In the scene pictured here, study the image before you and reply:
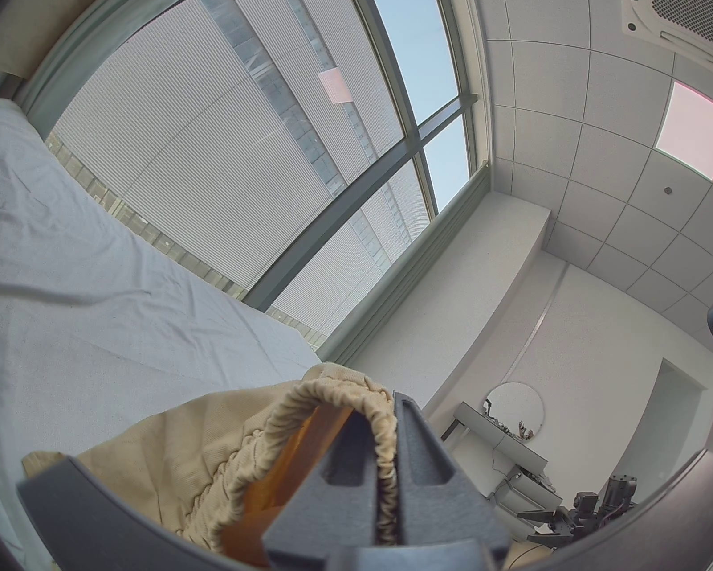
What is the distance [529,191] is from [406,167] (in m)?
1.531

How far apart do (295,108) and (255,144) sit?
11.33 inches

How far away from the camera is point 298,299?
63.31 inches

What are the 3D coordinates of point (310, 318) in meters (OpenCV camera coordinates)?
(-0.357, 0.249, 1.763)

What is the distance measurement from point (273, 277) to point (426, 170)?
4.936 feet

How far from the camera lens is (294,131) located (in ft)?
3.604

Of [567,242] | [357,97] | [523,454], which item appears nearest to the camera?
[357,97]

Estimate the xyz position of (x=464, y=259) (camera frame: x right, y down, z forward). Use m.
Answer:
(1.089, -0.258, 2.162)

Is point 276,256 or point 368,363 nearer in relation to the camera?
point 276,256

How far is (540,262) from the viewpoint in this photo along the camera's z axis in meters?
2.439

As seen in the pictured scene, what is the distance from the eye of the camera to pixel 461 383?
2306mm

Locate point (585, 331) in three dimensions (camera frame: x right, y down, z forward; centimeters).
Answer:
(262.6, 57.0, 188.2)

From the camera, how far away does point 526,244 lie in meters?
1.952

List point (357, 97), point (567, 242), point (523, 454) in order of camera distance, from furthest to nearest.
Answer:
point (567, 242) > point (523, 454) > point (357, 97)

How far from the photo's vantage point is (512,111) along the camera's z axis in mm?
1438

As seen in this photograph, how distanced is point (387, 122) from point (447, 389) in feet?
7.949

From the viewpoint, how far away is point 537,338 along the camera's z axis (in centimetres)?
212.7

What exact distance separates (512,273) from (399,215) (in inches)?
48.31

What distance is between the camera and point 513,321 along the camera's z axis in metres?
2.329

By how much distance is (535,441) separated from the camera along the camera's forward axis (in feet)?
5.542

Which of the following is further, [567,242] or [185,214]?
[567,242]

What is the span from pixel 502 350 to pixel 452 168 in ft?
6.841

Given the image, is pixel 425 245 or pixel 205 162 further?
pixel 425 245
